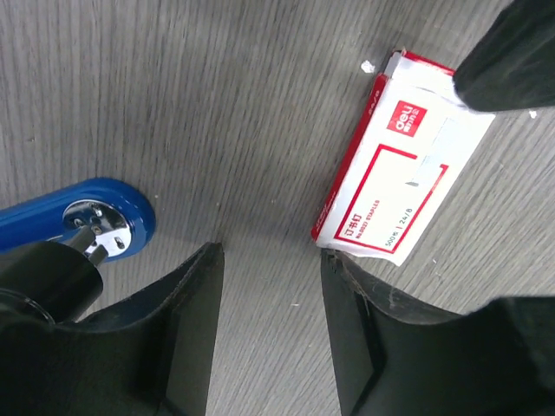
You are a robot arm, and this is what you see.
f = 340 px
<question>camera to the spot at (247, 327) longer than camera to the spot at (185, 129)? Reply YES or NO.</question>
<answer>YES</answer>
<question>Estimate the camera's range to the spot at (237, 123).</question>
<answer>13 cm</answer>
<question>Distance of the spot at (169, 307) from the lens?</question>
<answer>8 cm</answer>
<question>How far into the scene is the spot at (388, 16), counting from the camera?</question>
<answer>11 cm</answer>
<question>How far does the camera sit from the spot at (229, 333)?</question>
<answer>19 cm</answer>
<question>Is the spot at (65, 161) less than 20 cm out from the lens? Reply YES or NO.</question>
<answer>YES</answer>
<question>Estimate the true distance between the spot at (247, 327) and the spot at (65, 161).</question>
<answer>12 cm</answer>
